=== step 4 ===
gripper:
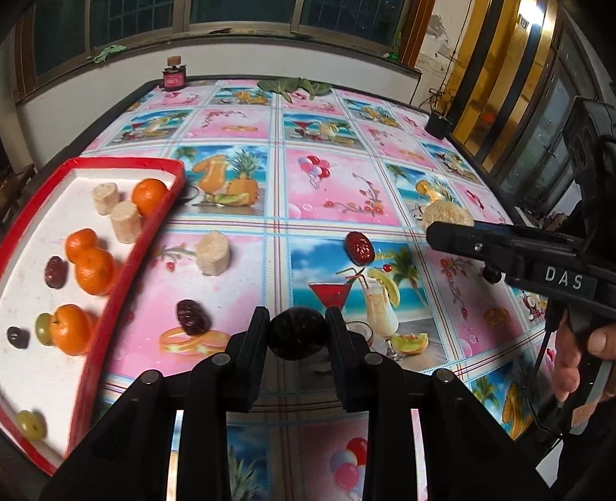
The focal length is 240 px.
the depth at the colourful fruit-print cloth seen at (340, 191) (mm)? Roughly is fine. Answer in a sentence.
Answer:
The estimated depth of the colourful fruit-print cloth seen at (340, 191) from the camera is 264 mm.
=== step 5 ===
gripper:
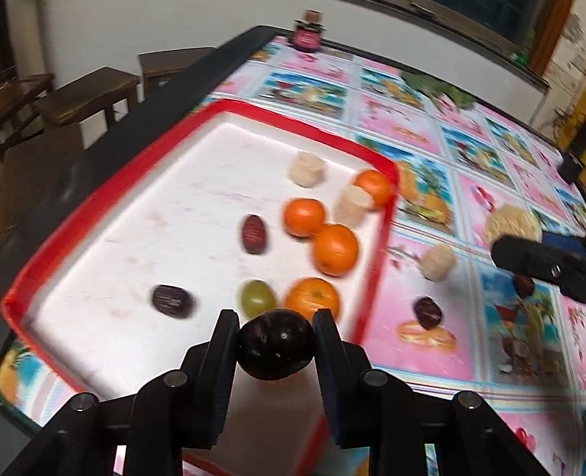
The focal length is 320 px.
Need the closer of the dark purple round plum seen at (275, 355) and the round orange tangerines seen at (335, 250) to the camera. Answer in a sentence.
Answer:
Looking at the dark purple round plum seen at (275, 355) and the round orange tangerines seen at (335, 250), what sits nearer the lens is the dark purple round plum.
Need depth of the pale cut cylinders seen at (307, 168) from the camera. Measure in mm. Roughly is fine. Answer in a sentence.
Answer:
From the viewpoint of this photo, the pale cut cylinders seen at (307, 168) are 272 mm away.
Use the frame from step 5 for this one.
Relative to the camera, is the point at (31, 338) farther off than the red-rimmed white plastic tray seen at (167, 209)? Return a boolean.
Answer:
false
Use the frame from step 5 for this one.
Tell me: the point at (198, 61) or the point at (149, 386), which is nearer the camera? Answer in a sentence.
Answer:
From the camera's viewpoint, the closer of the point at (198, 61) and the point at (149, 386) is the point at (149, 386).
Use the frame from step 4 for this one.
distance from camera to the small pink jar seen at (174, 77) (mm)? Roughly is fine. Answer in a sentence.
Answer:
The image puts the small pink jar seen at (174, 77) at a depth of 390 mm.
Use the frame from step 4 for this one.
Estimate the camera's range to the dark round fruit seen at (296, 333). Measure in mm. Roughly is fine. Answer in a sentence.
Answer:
The dark round fruit seen at (296, 333) has a depth from the camera of 104 mm.
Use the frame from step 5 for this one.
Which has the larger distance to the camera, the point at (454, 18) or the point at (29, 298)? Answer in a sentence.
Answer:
Of the point at (454, 18) and the point at (29, 298), the more remote from the camera is the point at (454, 18).
